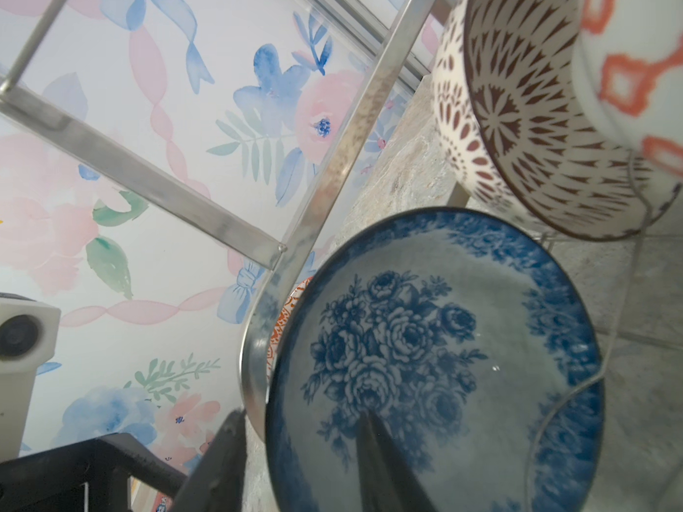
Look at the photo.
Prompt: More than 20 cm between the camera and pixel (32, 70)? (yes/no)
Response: yes

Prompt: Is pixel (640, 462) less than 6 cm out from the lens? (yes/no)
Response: no

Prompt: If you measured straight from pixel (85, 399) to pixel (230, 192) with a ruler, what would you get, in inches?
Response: ~13.9 in

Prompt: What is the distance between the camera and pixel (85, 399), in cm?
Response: ~44.4 cm

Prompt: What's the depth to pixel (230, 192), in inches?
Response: ~18.5 in

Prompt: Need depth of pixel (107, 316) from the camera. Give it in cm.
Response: ~43.3 cm

